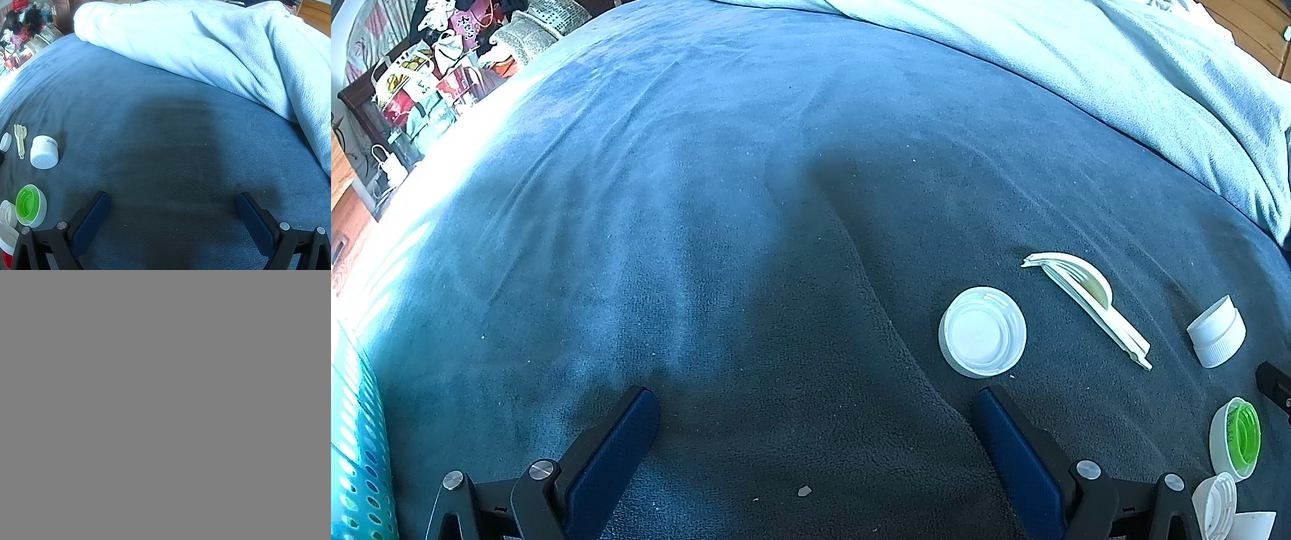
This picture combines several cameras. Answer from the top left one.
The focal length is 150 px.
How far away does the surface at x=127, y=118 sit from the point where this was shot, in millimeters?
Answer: 159 mm.
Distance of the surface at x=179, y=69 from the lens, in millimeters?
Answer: 223 mm.
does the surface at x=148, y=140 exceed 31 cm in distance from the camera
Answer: Nope.
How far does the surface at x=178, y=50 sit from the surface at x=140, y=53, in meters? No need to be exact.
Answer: 0.08 m.
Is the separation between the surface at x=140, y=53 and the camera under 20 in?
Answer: Yep.
